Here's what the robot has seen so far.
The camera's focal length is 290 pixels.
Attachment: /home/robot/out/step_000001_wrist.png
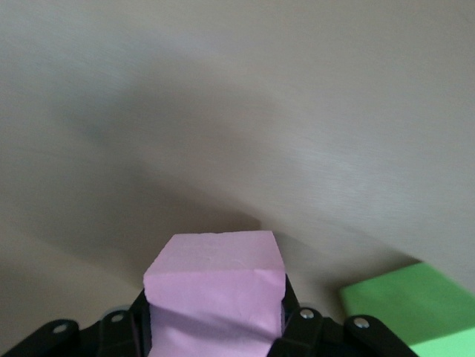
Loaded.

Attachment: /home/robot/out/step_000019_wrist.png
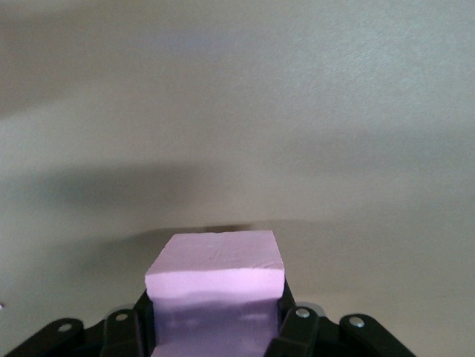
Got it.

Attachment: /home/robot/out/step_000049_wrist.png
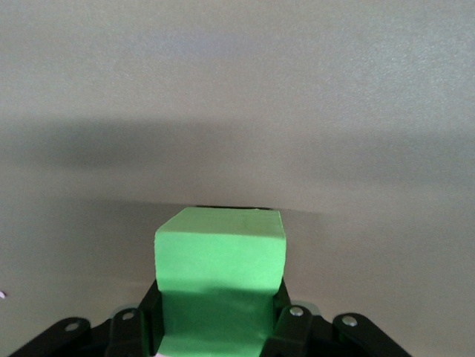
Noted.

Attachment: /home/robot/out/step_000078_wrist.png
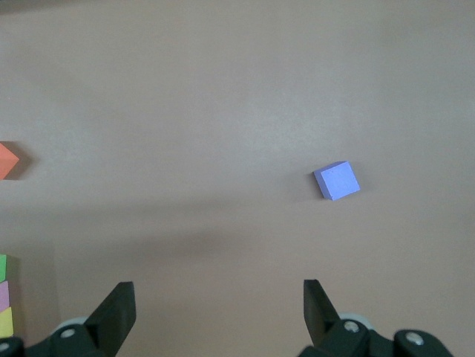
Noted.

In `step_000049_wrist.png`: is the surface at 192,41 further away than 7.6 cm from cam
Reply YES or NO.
YES
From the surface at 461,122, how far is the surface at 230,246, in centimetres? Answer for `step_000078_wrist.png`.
56.3
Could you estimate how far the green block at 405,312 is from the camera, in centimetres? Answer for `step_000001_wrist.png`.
16.1
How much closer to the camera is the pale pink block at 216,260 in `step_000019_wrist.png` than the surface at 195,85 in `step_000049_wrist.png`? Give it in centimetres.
4.0
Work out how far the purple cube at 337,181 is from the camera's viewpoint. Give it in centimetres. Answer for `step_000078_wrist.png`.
56.1
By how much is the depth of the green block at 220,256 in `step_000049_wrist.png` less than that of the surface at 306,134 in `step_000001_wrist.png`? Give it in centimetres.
6.7
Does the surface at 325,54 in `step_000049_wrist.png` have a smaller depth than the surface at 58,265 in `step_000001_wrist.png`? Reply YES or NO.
YES
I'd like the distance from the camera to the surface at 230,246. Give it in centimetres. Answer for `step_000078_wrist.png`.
63.1
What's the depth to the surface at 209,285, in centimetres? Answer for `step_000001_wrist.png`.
12.2
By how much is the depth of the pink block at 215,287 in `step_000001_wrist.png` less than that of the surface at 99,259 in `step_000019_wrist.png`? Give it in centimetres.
9.5
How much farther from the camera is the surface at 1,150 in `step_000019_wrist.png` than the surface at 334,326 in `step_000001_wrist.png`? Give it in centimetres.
8.7
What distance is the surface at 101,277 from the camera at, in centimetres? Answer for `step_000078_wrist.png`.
63.7
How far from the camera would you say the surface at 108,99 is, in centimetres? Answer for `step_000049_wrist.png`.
18.0
